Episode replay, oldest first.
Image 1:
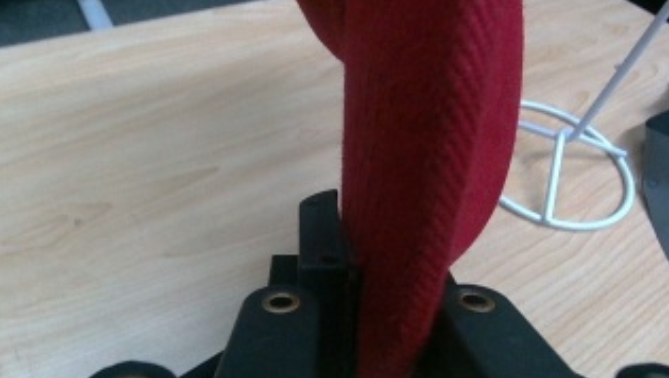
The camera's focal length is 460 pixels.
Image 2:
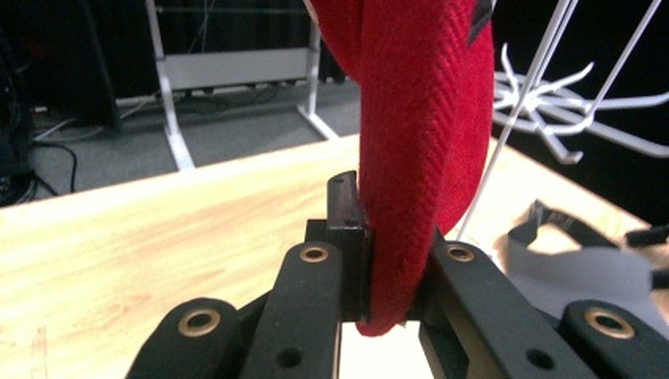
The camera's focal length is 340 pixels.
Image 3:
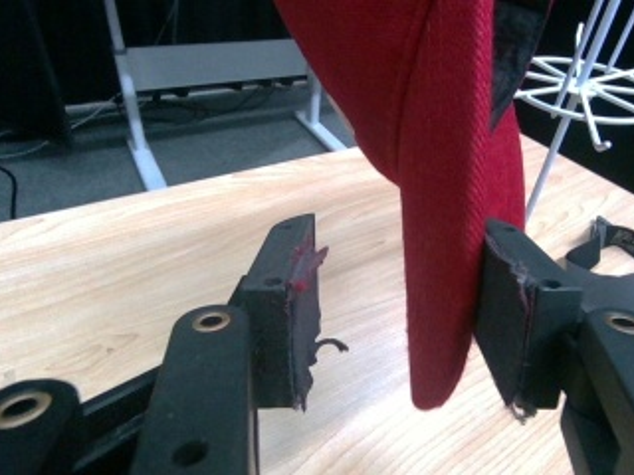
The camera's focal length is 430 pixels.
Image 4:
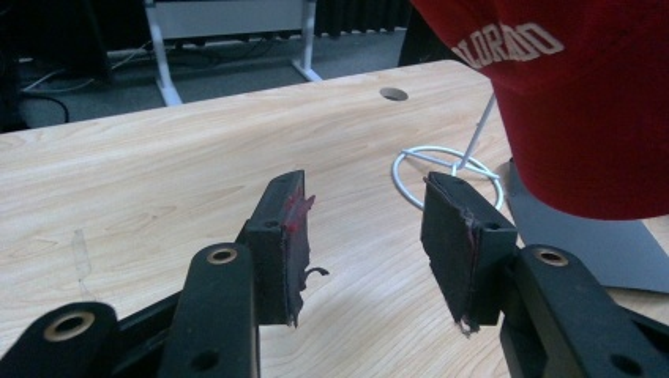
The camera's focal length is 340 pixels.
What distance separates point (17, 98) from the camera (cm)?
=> I'd say 140.8 centimetres.
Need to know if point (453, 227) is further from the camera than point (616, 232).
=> No.
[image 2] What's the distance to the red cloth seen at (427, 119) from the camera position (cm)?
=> It's roughly 6.4 centimetres from the lens.
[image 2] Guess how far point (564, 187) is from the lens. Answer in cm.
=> Close to 56.3 centimetres.
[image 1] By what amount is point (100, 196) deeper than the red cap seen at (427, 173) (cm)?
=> by 20.7 centimetres
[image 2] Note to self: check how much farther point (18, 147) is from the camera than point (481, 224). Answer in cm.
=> By about 86.2 centimetres.
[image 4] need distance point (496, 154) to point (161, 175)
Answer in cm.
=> About 43.3 centimetres.
